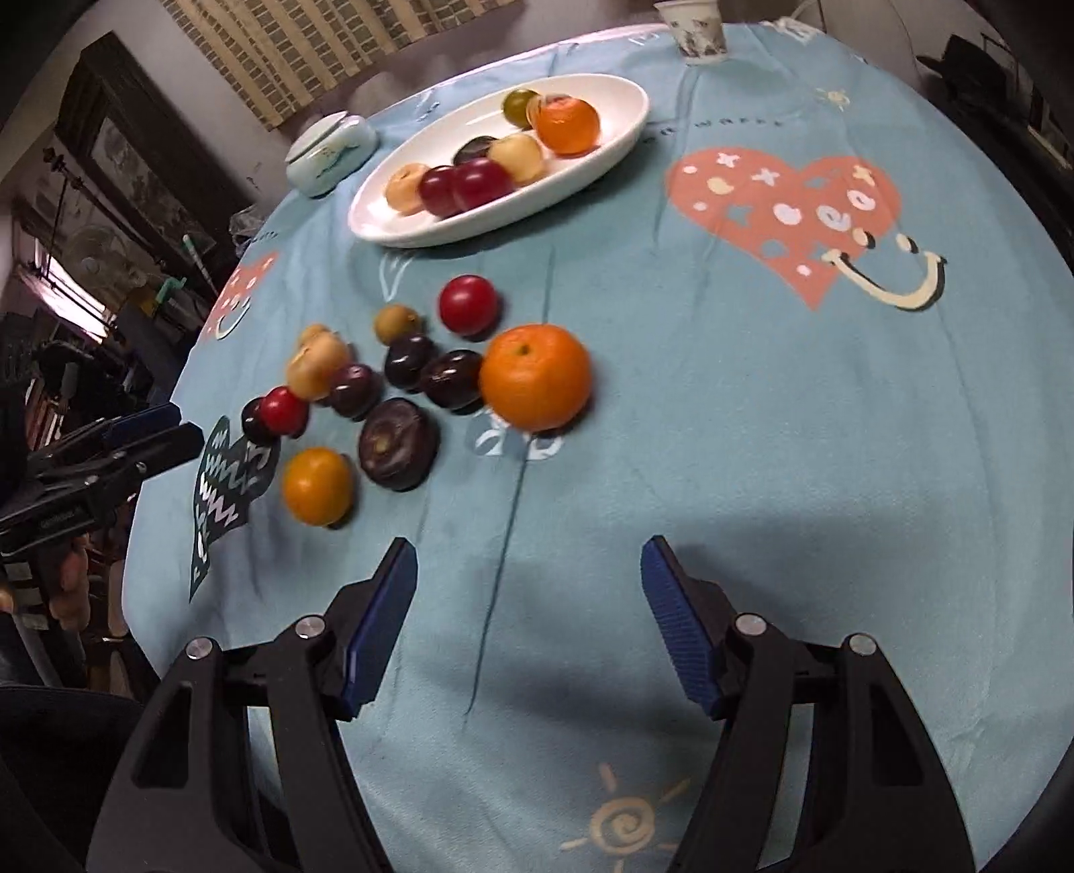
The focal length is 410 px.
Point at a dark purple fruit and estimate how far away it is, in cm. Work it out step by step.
Pixel: (399, 442)
Edge pixels: (378, 484), (417, 406)
Size in pixels = √((417 - 378)² + (484 - 406)²) = 87 px
Physical size ≈ 4.0 cm
Distance from the camera = focal length × physical size / size in pixels = 410 × 4.0 / 87 = 18.9 cm
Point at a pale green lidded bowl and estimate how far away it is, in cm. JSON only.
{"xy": [329, 152], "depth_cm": 38.1}
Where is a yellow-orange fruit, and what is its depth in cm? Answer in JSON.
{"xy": [317, 484], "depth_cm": 17.2}
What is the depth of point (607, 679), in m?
0.121
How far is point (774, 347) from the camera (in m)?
0.147
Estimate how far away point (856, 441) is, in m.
0.120
